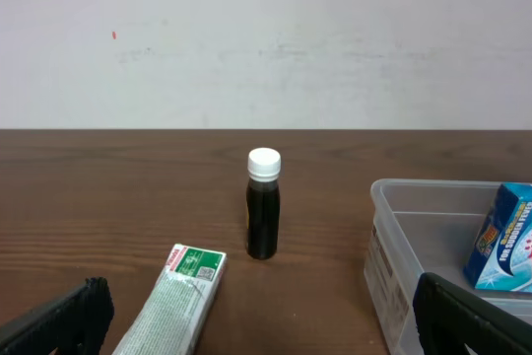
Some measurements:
Approach-axis distance from fingertips to the blue box at (x=519, y=256), please.
(A) 14.9 centimetres
(B) 29.4 centimetres
(A) 14.9 centimetres
fingers to the container at (x=432, y=211) how far
(A) 10.0 centimetres
(B) 25.5 centimetres
(C) 40.8 centimetres
(D) 16.0 centimetres
(B) 25.5 centimetres
Lateral shift needed to align the end effector with the blue box at (x=519, y=256)?
(A) right: 23.2 centimetres
(B) left: 23.2 centimetres
(A) right: 23.2 centimetres
